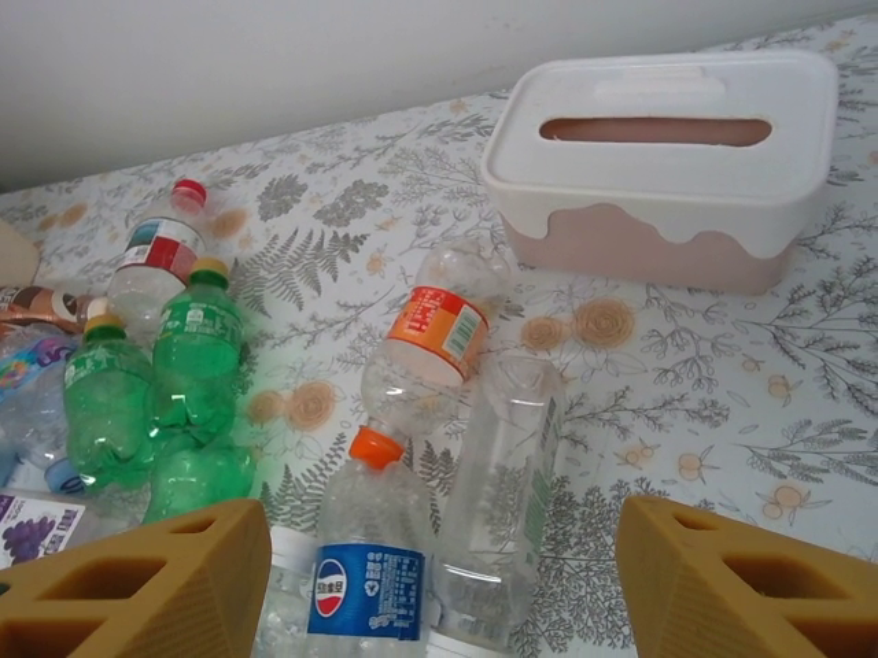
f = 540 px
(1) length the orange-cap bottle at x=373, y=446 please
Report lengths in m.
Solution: approximately 0.03 metres
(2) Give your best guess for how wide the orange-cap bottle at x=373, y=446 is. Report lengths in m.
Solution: approximately 0.02 metres
